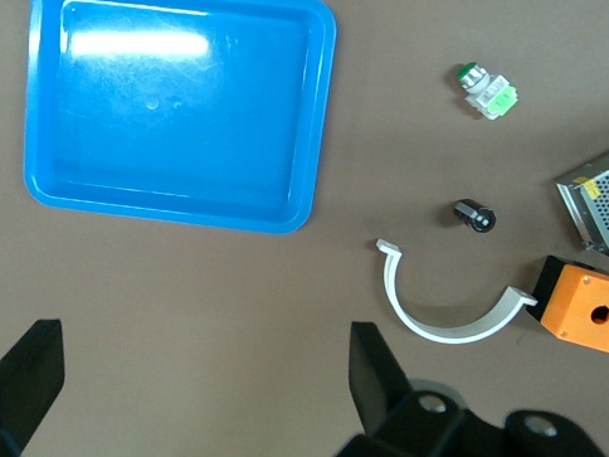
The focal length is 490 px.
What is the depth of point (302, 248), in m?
0.59
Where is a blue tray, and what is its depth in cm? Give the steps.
Pixel: (178, 96)
Endpoints: (28, 85), (322, 118)
Span in pixels = sqrt((322 - 28)**2 + (118 - 85)**2) = 296 px
Real span ~ 32.8 cm
Depth = focal length * real span / span in pixels = 490 * 32.8 / 296 = 54.3 cm
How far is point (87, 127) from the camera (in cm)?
57.4
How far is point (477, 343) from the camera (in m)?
0.60
